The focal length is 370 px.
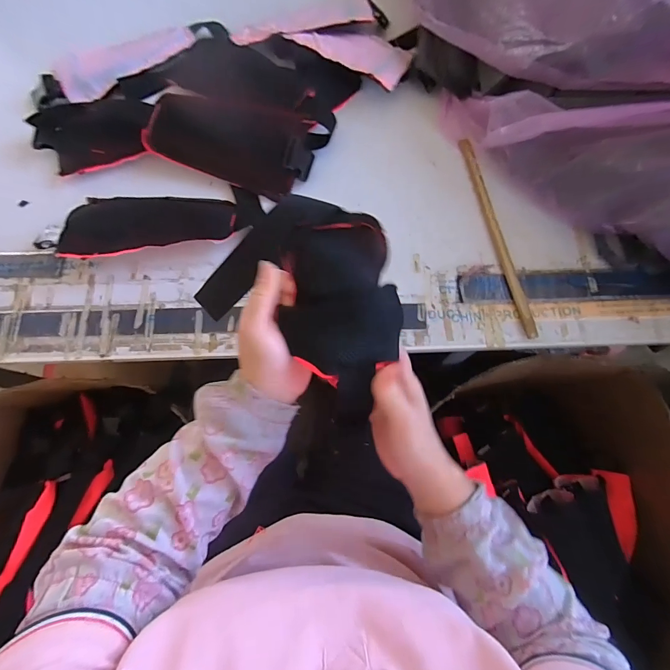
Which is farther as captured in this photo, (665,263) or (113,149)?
(113,149)

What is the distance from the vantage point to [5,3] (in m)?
0.76

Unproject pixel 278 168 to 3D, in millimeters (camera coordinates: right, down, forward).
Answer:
(-84, -250, 562)

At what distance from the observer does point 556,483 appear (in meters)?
0.78

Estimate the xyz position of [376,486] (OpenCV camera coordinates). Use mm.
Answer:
(51, 187, 462)

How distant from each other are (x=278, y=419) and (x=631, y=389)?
2.568 ft

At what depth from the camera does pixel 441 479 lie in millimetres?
330

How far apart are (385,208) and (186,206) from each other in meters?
0.31

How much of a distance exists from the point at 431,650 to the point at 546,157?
1.913 ft

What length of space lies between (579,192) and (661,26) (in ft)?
0.58

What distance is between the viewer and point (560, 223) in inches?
21.50

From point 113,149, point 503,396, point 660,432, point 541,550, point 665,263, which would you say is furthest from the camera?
point 503,396

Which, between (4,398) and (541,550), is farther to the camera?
(4,398)

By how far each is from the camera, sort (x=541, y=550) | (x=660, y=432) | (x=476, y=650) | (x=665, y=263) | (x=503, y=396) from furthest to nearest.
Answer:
1. (x=503, y=396)
2. (x=660, y=432)
3. (x=665, y=263)
4. (x=541, y=550)
5. (x=476, y=650)

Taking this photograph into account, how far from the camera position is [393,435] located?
1.101 ft

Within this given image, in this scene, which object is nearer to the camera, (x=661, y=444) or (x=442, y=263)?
(x=442, y=263)

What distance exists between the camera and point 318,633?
0.26 meters

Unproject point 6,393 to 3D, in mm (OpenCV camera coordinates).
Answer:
(-654, 117, 743)

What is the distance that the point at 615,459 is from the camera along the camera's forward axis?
0.84 metres

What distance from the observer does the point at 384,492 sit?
1.501 ft

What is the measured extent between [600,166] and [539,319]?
0.21 metres

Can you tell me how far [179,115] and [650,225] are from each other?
67.6 cm

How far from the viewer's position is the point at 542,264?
0.56 m
